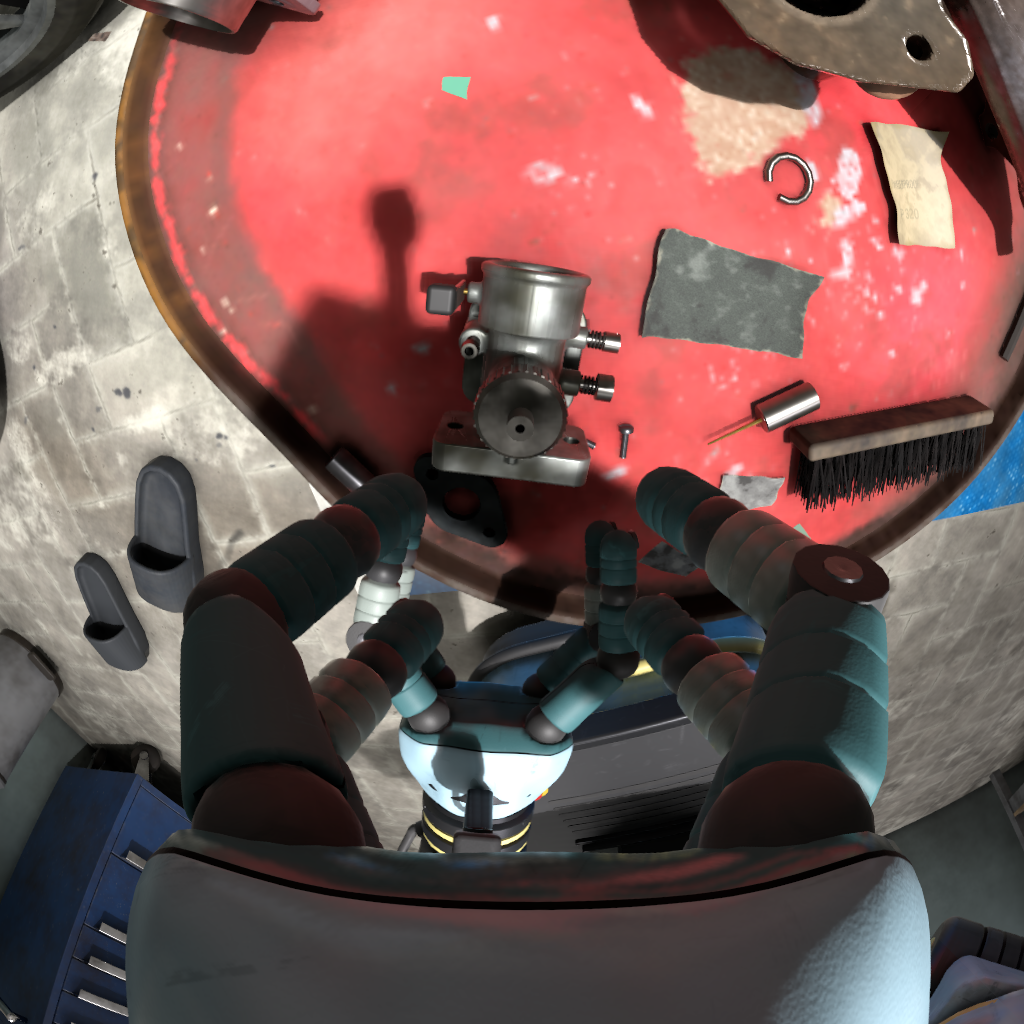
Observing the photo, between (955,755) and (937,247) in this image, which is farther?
(955,755)

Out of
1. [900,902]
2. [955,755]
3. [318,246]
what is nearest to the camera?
[900,902]

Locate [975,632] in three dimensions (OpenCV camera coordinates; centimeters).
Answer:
(100.3, 26.1, 74.9)

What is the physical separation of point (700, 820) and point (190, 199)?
1.045ft

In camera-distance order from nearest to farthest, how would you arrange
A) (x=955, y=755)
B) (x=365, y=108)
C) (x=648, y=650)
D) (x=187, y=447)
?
(x=648, y=650) < (x=365, y=108) < (x=187, y=447) < (x=955, y=755)

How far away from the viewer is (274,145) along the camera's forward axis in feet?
0.59

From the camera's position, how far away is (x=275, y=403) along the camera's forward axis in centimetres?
25.3

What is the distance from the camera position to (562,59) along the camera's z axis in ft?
0.53

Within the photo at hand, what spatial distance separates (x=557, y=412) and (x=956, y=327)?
0.28 meters

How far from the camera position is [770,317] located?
22.1 cm

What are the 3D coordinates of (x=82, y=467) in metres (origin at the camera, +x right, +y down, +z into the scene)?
(-0.672, -0.070, 0.591)

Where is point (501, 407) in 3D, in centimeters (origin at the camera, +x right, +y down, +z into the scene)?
(-0.3, -3.2, 15.2)

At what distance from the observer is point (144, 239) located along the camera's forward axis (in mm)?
191

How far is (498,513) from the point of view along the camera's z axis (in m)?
0.28

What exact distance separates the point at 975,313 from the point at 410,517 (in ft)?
1.14

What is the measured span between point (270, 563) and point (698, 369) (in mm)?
226

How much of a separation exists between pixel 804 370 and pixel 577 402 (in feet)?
0.42

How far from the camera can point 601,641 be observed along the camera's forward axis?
21.0 centimetres

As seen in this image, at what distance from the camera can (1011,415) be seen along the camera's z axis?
22.2 cm

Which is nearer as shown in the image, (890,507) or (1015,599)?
(890,507)

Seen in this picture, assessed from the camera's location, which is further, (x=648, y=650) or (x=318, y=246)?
(x=318, y=246)

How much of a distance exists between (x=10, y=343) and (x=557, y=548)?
867mm

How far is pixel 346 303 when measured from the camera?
22.6 cm
